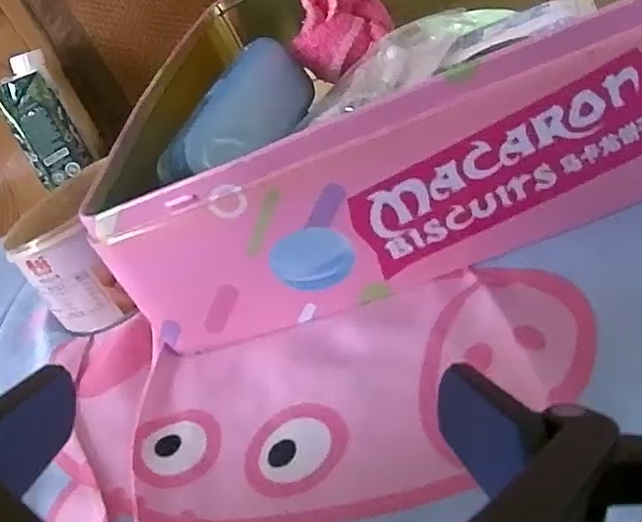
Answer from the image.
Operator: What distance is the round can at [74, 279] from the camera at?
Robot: approximately 0.288 m
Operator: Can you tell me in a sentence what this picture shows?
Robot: A pink macaron biscuit tin holding assorted items sits on a blue cloth printed with a pink cartoon pig, with dark gripper fingers reaching in at the bottom.
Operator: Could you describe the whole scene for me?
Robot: An open pink tin labeled "Macaron Biscuits" holds a blue item, something pink and fuzzy, and some clear plastic packaging. It rests on a blue cloth with a big pink cartoon pig face, and a paper tub and a dark green carton with a white cap are off to the left. Two dark gripper fingers with blue pads come in from the lower edges.
